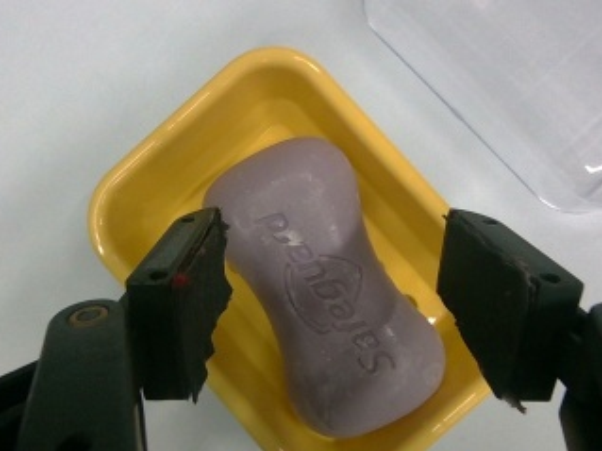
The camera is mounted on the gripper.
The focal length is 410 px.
1. Is the purple soap bar @ (x=325, y=291) more distant from the camera than 8.3 cm? Format: JSON
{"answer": true}
2. How far away from the viewer does the yellow dish @ (x=182, y=170) sit in cm? A rough figure will do. Format: JSON
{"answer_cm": 14}
3. In terms of depth, which comes first from the camera: the spot at pixel (x=299, y=351) or the spot at pixel (x=68, y=44)? Format: JSON
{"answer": "spot at pixel (x=299, y=351)"}
